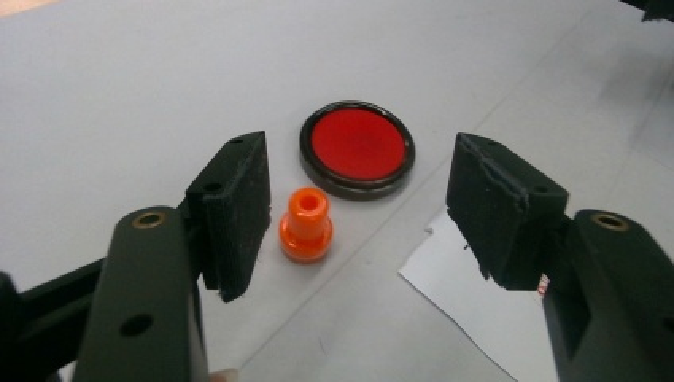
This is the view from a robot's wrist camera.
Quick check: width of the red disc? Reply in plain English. I'd estimate 0.05 metres.
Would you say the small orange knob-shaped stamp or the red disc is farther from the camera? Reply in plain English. The red disc, it's more distant.
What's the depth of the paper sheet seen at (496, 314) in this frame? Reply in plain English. The camera is 0.16 metres from the paper sheet.
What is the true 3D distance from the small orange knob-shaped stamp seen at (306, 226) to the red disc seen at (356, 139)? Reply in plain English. Best guess: 0.08 metres.
